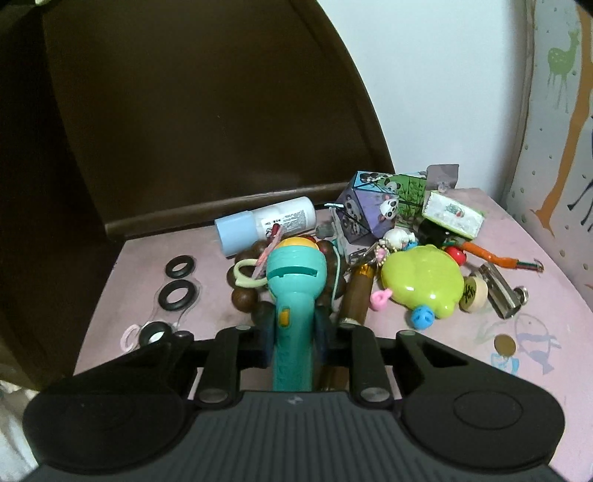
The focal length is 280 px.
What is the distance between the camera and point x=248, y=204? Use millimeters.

Point x=248, y=204 sits about 268 mm away.

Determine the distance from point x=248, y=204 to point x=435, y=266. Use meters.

I get 0.179 m.

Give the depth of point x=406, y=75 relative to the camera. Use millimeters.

Somewhere near 229 mm.

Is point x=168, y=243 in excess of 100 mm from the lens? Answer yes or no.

yes

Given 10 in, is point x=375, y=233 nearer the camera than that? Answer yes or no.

yes

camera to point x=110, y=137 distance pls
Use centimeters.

Maybe 20.4 cm.

